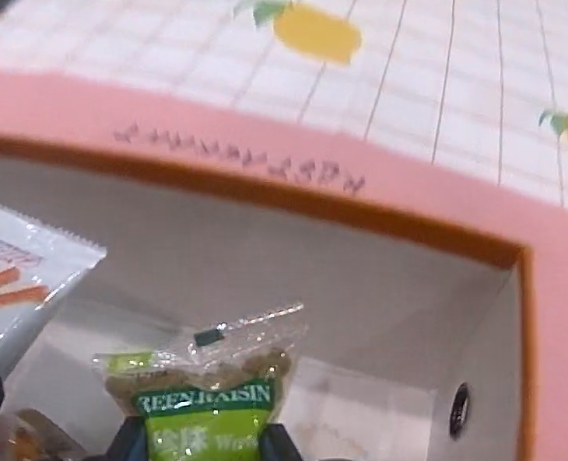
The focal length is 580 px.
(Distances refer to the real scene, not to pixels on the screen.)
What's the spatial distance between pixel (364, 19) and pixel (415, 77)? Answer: Roughly 3.6 inches in a straight line.
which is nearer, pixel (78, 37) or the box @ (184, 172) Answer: Going with the box @ (184, 172).
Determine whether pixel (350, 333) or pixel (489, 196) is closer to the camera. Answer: Pixel (350, 333) is the nearer one.
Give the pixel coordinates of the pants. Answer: I can't tell, because I don't see any pants.
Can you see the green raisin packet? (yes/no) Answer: Yes.
